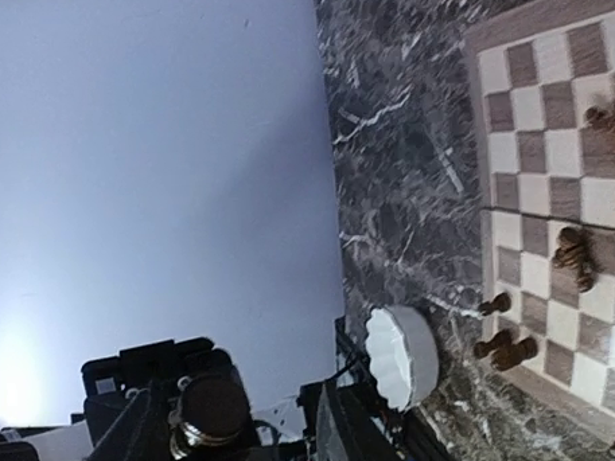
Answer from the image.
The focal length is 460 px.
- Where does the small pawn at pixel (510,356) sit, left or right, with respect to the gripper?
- Right.
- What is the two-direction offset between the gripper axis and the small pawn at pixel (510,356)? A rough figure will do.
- Right by 8 inches / down by 6 inches.
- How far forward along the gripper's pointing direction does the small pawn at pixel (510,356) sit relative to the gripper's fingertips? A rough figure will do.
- 5 inches.
